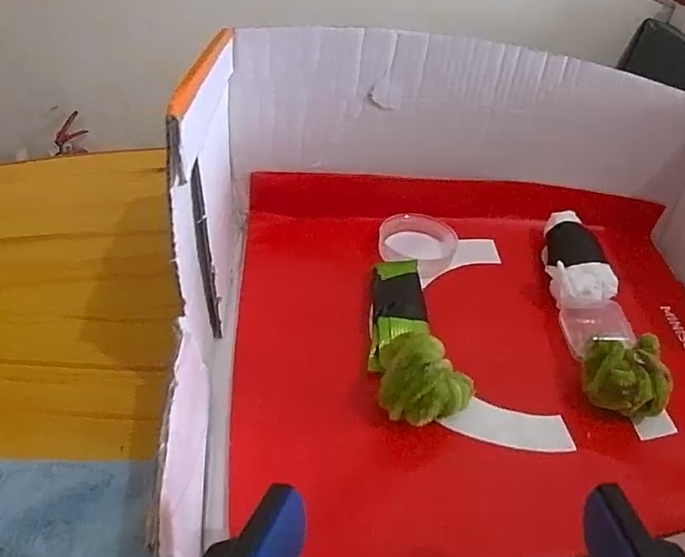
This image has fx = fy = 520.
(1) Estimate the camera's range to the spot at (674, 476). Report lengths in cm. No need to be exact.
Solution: 16
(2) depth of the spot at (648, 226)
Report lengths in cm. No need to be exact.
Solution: 28
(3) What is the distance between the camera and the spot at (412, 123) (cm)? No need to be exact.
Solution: 25
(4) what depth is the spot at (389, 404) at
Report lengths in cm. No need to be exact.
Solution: 18
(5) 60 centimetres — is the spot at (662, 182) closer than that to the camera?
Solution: yes
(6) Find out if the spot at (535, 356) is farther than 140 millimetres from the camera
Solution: yes
